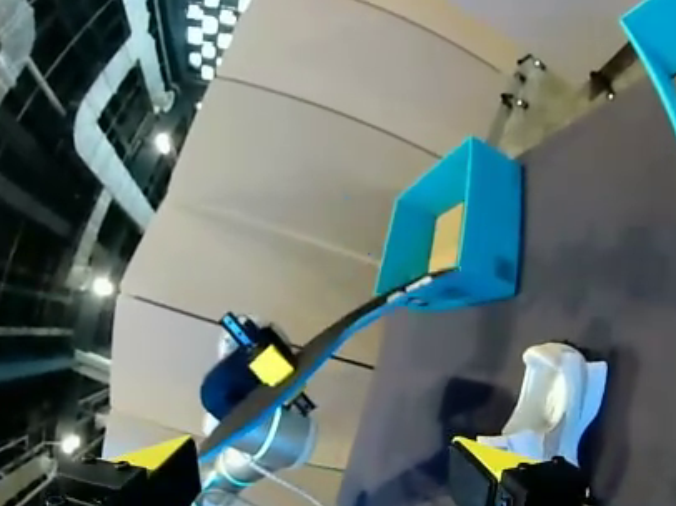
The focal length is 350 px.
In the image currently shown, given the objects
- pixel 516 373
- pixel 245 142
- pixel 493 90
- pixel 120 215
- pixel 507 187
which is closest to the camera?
pixel 516 373

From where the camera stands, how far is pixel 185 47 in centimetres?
465.9

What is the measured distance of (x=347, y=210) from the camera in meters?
2.14

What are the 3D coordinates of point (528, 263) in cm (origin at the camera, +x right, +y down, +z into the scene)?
(35.0, 0.7, 58.0)

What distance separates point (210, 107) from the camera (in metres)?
1.93

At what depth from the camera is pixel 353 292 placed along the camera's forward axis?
6.753 feet

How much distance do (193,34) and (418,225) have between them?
5383 millimetres

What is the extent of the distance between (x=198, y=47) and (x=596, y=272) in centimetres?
594.2

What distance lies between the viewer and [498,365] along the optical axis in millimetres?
558

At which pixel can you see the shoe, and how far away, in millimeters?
(560,396), 330 millimeters

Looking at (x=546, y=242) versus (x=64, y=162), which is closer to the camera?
(x=546, y=242)

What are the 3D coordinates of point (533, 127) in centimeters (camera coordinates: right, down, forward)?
(121.0, -84.0, 186.4)

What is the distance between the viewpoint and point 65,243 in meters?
4.45

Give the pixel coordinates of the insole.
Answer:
(327, 343)

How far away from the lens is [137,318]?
1609 mm

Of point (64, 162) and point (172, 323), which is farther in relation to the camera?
point (64, 162)

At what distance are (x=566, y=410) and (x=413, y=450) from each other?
484 millimetres

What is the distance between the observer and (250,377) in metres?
0.34

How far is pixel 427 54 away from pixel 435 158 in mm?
738
